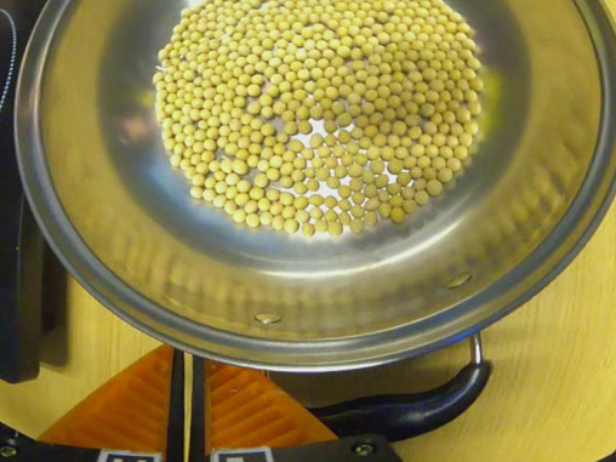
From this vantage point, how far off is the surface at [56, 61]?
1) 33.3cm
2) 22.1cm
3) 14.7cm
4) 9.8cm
3
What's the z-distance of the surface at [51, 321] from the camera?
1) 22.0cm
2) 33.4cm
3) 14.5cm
1
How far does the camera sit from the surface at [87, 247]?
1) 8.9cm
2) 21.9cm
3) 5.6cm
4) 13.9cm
4
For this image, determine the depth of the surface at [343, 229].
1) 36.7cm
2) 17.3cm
2
